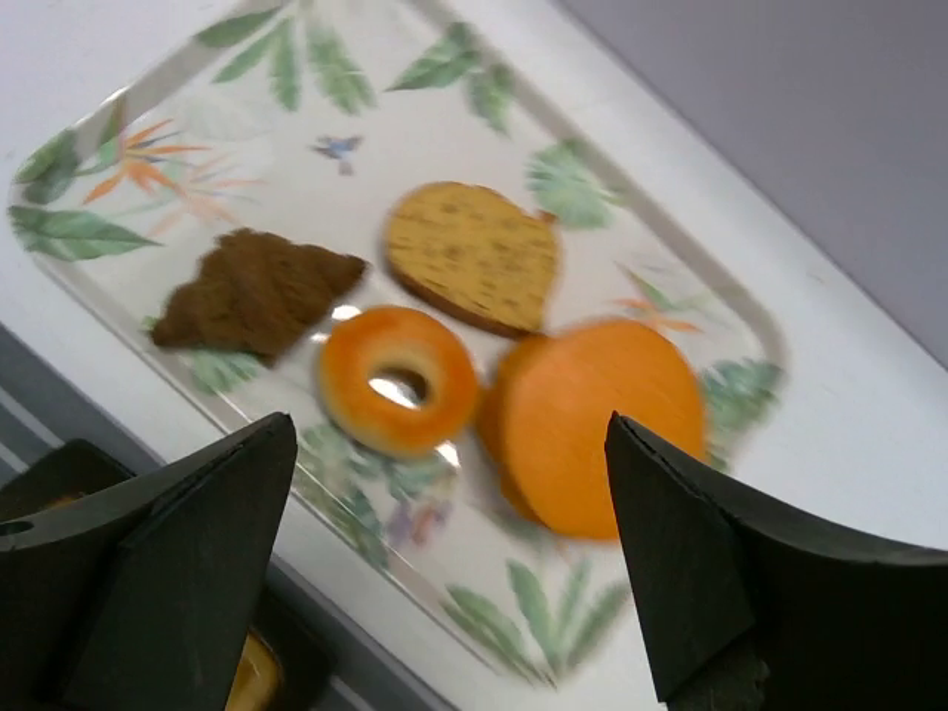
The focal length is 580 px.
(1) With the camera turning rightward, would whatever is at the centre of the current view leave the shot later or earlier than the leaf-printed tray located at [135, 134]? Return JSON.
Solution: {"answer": "later"}
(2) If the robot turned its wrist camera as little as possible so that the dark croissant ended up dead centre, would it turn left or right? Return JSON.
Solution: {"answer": "left"}
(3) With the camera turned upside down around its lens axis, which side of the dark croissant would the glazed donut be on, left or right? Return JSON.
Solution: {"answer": "left"}
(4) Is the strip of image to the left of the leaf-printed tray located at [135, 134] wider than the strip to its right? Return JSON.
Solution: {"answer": "no"}
